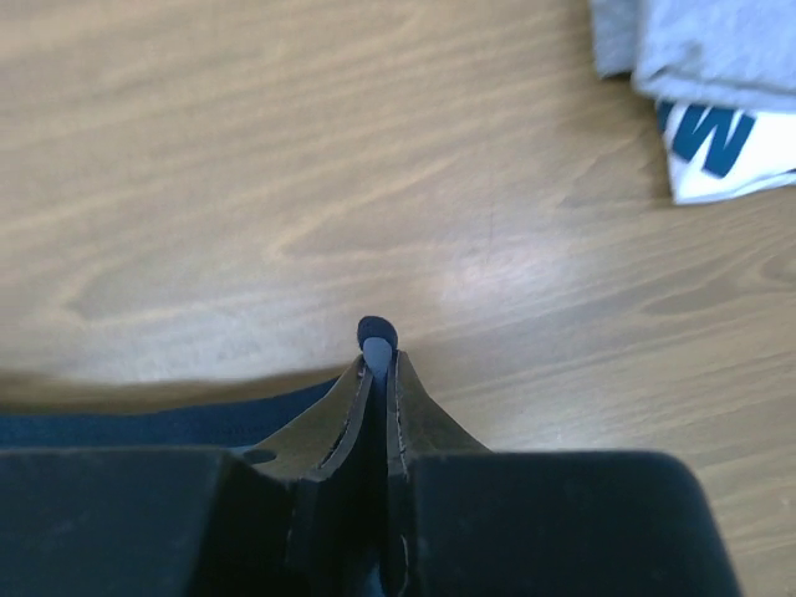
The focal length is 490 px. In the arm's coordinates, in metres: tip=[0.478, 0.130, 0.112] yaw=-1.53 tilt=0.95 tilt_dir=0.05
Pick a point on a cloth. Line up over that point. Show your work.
Cloth: at (709, 52)
Spot straight below the gripper: (394, 357)
Gap right in the picture ≈ 0.122 m
Gap up in the picture ≈ 0.113 m
Picture right, in the arm's axes = (cos(yaw), sin(yaw)) = (cos(-1.53), sin(-1.53)) = (0.041, -0.999)
Picture up, in the arm's axes = (-sin(yaw), cos(yaw)) = (0.999, 0.041)
Move = gap right * picture right + gap up * picture up = 0.122 * (0.041, -0.999) + 0.113 * (0.999, 0.041) = (0.118, -0.117) m
Goal = tip + move = (0.478, 0.130) + (0.118, -0.117) = (0.596, 0.013) m
Length of the move = sqrt(0.118^2 + (-0.117)^2) = 0.166 m
Already lined up (within 0.02 m)? 0.166 >= 0.02, so no
